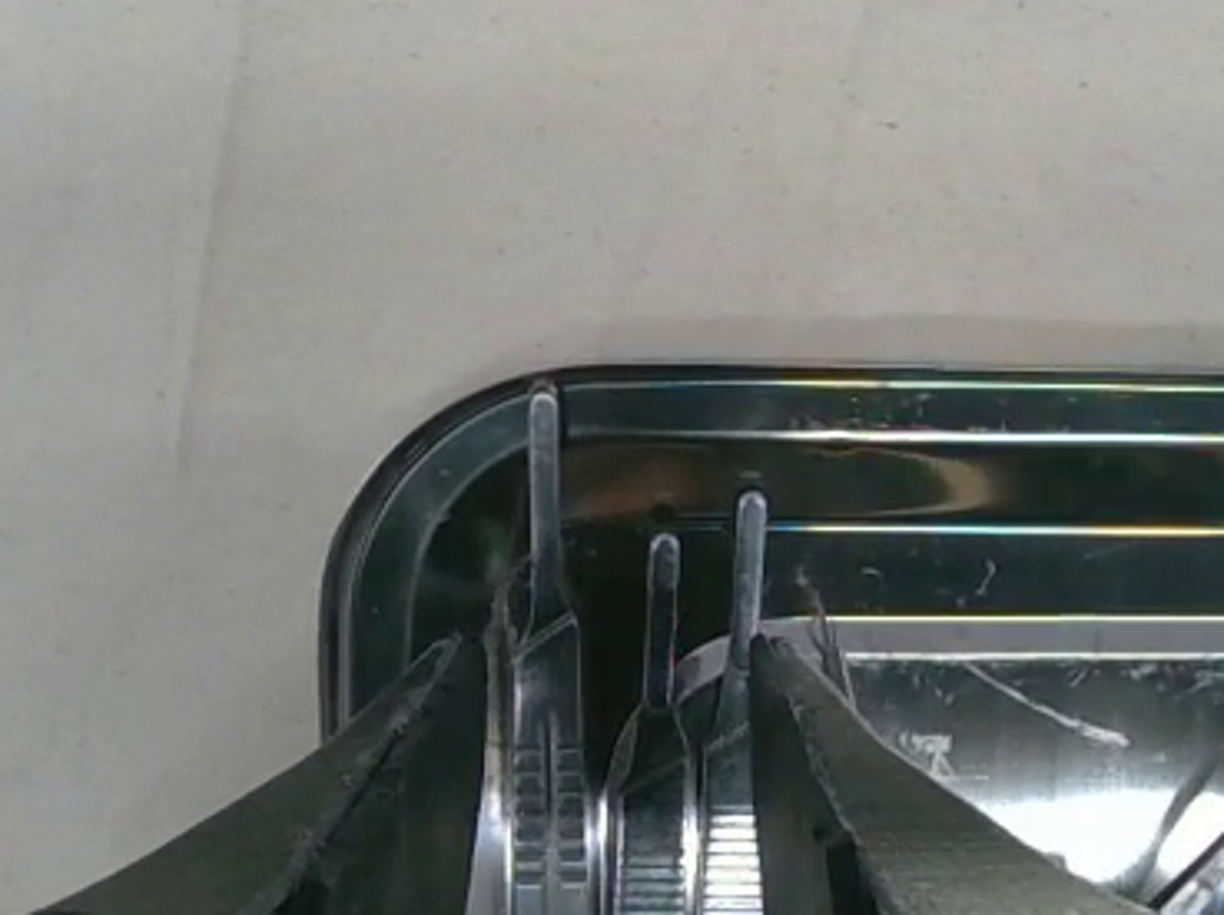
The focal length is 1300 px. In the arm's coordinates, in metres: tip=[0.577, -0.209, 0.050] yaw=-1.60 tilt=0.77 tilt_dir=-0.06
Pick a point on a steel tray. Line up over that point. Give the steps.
Steel tray: at (940, 406)
Spot straight below the gripper: (620, 623)
Gap right in the picture ≈ 0.041 m
Gap up in the picture ≈ 0.028 m
Picture right, in the arm's axes = (cos(yaw), sin(yaw)) = (cos(-1.60), sin(-1.60)) = (-0.029, -1.000)
Picture up, in the arm's axes = (-sin(yaw), cos(yaw)) = (1.000, -0.029)
Move = gap right · picture right + gap up · picture up = 0.041 · (-0.029, -1.000) + 0.028 · (1.000, -0.029) = (0.027, -0.042) m
Goal = tip + move = (0.577, -0.209) + (0.027, -0.042) = (0.604, -0.251) m
Length of the move = √(0.027² + (-0.042)²) = 0.050 m
Lined up before moving (within 0.02 m)? 0.050 ≥ 0.02, so no
